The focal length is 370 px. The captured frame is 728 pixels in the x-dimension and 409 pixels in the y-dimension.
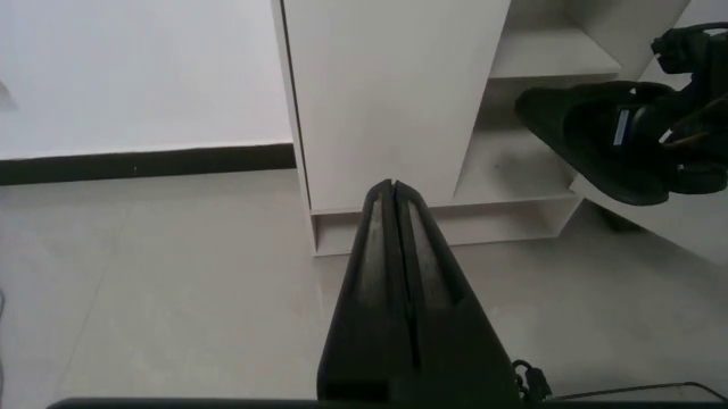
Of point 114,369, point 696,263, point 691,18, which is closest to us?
point 691,18

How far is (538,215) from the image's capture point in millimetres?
737

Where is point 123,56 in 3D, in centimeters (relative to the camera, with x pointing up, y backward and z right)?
(24.1, -57.4, -37.4)

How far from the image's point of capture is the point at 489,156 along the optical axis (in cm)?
65.0

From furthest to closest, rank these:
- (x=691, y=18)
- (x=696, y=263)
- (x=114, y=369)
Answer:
(x=696, y=263) > (x=114, y=369) > (x=691, y=18)

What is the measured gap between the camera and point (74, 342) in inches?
21.97

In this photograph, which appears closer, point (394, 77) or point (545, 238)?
point (394, 77)

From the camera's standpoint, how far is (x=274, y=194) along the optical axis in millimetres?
731

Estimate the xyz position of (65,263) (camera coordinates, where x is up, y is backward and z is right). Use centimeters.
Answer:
(-9.1, -63.0, -51.0)

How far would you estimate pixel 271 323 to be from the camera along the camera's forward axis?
587 millimetres

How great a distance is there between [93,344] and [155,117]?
382 millimetres

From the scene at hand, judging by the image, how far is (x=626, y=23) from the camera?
472mm

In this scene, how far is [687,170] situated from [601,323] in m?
0.416

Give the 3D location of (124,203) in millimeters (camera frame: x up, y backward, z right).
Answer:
(12, -702, -453)

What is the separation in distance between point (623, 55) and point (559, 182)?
211mm

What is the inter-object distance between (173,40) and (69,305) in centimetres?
45.1

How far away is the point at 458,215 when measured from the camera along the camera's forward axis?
0.714 meters

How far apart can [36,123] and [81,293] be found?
1.000ft

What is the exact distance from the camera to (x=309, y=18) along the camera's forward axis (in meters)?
0.347

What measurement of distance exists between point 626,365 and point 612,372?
1.13 inches

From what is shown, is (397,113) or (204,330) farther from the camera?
(204,330)

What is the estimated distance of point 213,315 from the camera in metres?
0.590

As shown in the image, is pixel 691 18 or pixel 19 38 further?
pixel 19 38
